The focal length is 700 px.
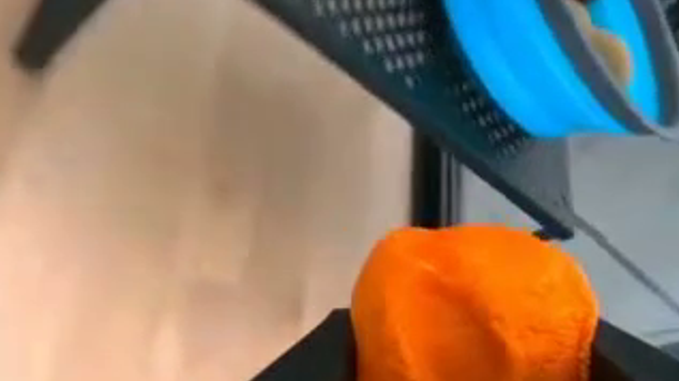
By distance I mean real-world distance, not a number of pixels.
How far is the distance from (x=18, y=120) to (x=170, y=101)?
0.09 meters

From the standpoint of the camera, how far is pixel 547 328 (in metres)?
0.09

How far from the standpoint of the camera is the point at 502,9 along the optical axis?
0.35m

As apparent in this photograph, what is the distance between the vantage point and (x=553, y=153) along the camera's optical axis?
0.46 meters

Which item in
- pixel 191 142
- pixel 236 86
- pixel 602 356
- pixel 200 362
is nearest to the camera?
pixel 602 356

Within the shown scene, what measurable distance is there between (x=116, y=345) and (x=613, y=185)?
3275 mm

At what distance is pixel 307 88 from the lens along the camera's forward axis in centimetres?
51.6

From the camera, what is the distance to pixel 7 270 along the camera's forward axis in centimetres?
31.7

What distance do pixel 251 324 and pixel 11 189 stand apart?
0.479 feet

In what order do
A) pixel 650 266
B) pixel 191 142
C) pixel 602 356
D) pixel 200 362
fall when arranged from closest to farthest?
pixel 602 356 → pixel 200 362 → pixel 191 142 → pixel 650 266

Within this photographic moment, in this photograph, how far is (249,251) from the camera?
42.2 centimetres

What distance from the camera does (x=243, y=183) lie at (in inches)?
17.22

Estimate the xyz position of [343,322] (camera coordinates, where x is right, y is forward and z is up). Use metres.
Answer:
(0.001, 0.099, -0.019)

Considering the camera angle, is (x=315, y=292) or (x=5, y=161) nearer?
(x=5, y=161)

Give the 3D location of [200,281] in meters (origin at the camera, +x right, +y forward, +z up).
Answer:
(-0.076, 0.389, -0.051)

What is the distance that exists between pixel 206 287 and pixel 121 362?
0.219ft

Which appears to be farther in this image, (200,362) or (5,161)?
(200,362)

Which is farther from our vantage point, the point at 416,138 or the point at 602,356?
the point at 416,138

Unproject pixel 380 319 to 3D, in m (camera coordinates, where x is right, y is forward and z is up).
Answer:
(0.005, 0.090, -0.017)

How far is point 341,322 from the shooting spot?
99mm

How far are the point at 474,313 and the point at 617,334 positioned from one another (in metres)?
0.02

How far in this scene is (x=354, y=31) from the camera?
336mm

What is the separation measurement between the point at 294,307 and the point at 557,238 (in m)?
0.17
